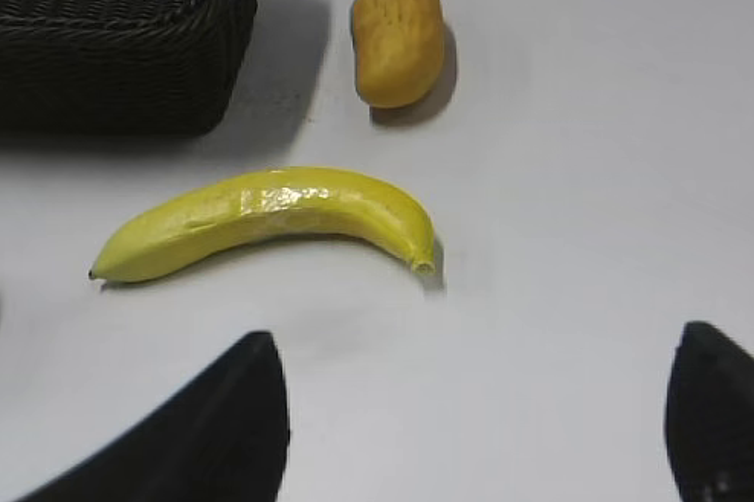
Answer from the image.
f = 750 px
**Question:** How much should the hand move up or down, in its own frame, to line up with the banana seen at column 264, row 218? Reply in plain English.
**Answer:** In the gripper's frame, the vertical correction needed to align with the banana seen at column 264, row 218 is 9 cm down.

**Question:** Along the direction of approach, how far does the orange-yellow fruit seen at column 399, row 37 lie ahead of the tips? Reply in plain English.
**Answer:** In the gripper's forward direction, the gap from the tips to the orange-yellow fruit seen at column 399, row 37 measures 39 cm.

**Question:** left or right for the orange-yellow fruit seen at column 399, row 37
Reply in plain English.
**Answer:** Compared with the jaws, the orange-yellow fruit seen at column 399, row 37 is off to the left.

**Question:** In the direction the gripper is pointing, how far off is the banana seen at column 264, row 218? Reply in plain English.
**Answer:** Depth-wise, along the approach, the banana seen at column 264, row 218 lies in front of the fingers by 28 cm.

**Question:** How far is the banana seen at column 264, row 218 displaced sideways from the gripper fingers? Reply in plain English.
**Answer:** The side offset from the fingertips to the banana seen at column 264, row 218 works out to 11 cm left.

